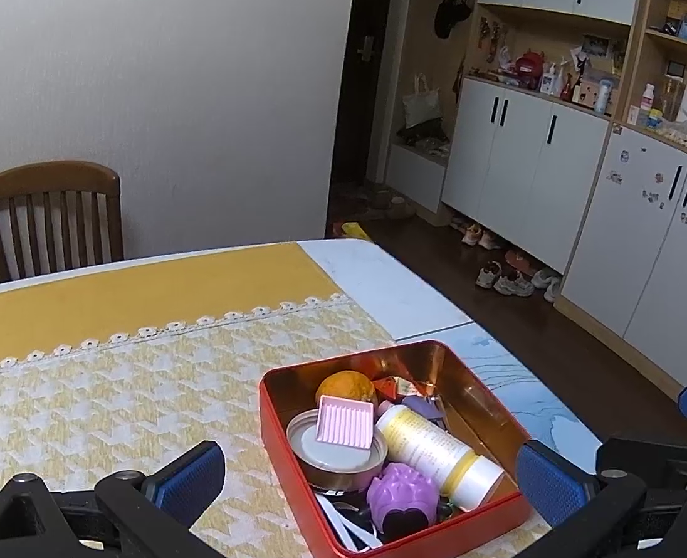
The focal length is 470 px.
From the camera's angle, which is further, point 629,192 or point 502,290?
point 502,290

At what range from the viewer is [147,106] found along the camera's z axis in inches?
44.78

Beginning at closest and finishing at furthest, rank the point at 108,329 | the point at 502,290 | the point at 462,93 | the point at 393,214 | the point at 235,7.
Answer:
the point at 108,329 → the point at 235,7 → the point at 502,290 → the point at 462,93 → the point at 393,214

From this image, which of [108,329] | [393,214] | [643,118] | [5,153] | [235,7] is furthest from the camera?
[393,214]

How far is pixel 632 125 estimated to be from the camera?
1.692 metres

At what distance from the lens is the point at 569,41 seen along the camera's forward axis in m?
2.153

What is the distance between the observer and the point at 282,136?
4.510 ft

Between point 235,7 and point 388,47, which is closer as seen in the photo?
point 235,7

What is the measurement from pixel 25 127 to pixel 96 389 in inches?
38.20

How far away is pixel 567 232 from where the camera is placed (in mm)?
2056

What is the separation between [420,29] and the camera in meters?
2.877

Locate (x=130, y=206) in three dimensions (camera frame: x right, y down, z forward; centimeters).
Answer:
(-61.1, -21.9, 124.2)

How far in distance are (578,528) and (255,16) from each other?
1374 millimetres

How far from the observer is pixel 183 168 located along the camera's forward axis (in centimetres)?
127.3

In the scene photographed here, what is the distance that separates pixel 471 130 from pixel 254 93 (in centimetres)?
160.4

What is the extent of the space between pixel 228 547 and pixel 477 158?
253.2 cm

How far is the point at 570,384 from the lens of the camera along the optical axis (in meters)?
1.673

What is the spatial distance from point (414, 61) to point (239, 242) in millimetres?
2205

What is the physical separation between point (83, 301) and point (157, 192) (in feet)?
2.613

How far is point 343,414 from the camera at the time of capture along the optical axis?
0.355m

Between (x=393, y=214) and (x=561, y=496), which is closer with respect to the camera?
(x=561, y=496)

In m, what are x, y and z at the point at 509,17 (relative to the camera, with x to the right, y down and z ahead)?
(0.930, -1.560, 2.315)

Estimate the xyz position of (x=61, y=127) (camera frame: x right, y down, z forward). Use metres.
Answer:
(-0.748, -0.421, 1.039)
